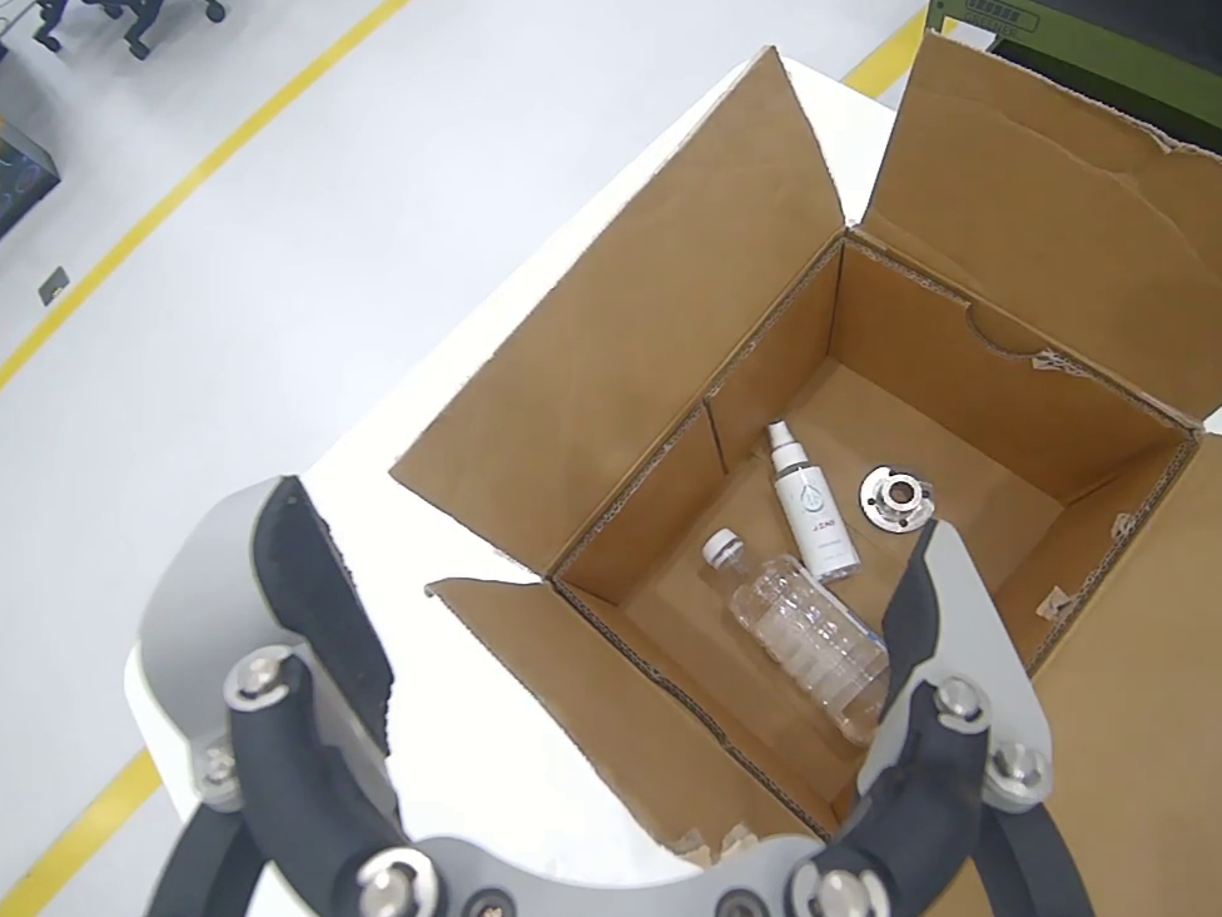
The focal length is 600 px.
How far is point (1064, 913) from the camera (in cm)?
6.9
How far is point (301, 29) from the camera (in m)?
1.948
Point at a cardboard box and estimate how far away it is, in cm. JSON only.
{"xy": [1053, 286], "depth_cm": 32.1}
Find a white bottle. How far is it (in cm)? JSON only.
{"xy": [820, 530], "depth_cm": 45.5}
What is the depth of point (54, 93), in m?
2.226
